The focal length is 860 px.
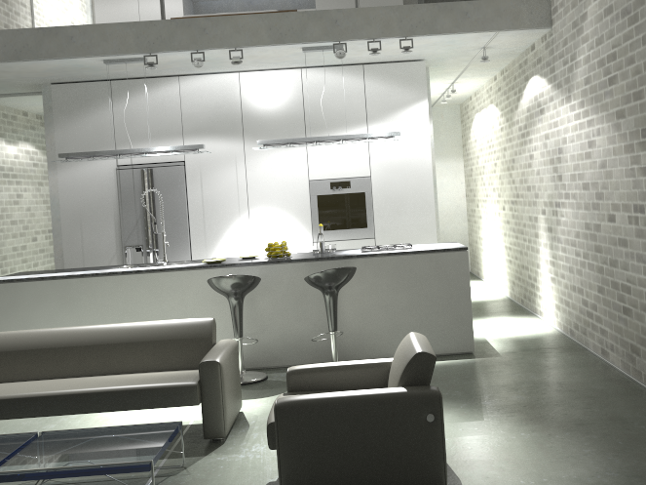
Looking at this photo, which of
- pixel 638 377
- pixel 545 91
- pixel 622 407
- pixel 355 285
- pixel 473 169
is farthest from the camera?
pixel 473 169

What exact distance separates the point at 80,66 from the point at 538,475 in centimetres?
636

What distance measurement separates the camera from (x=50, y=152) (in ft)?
32.3

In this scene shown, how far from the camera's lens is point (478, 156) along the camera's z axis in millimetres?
13431

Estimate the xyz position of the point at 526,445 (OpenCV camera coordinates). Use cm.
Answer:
(119, 118, 503)

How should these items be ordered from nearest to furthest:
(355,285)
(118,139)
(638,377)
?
(638,377), (355,285), (118,139)

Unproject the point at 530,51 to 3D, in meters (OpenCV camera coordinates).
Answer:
(2.24, -2.06, 9.12)

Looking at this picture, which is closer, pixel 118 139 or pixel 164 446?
pixel 164 446

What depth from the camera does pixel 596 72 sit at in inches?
266

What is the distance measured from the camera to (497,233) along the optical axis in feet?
40.0

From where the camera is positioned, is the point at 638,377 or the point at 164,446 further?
the point at 638,377

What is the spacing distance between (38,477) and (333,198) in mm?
5775

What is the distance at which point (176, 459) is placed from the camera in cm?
537

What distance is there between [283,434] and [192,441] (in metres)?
1.62

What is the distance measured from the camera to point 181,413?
654cm

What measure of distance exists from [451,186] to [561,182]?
718 cm

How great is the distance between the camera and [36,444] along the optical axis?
4.98 metres

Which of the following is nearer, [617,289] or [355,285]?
[617,289]

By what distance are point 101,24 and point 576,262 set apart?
498cm

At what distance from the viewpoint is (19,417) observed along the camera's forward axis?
5611 millimetres

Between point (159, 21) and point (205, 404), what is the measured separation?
13.6 ft

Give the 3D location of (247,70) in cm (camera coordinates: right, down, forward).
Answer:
(-85, -193, 974)

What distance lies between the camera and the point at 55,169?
32.3ft
